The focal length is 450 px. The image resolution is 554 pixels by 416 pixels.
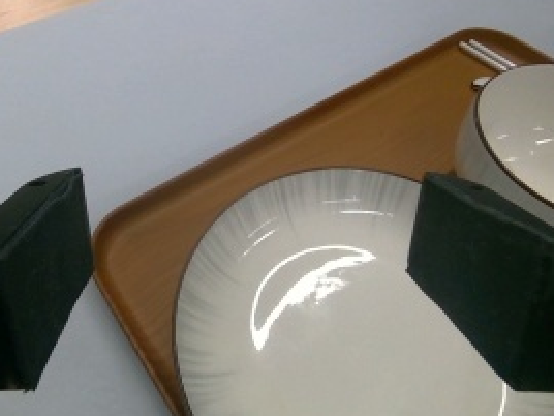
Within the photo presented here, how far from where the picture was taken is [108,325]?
22.3cm

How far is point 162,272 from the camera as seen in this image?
0.797 ft

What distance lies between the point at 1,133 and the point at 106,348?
0.575 feet

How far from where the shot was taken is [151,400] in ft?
0.679

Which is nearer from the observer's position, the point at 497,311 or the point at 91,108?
the point at 497,311

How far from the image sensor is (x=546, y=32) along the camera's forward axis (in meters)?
0.426

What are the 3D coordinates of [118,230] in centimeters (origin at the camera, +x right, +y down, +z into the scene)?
(-9.2, 1.3, 25.2)

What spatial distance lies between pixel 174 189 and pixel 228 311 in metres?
0.089

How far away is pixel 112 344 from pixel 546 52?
0.414m

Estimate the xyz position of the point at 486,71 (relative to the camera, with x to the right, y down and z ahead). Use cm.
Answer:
(16.5, -10.9, 37.9)

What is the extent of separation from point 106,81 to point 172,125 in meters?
0.070

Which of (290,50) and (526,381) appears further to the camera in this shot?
(290,50)

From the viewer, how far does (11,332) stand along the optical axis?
2.68 inches

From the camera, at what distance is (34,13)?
1.309ft

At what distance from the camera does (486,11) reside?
438 mm

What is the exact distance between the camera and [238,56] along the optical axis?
0.363 metres

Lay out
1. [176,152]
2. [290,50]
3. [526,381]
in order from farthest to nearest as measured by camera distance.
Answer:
[290,50]
[176,152]
[526,381]
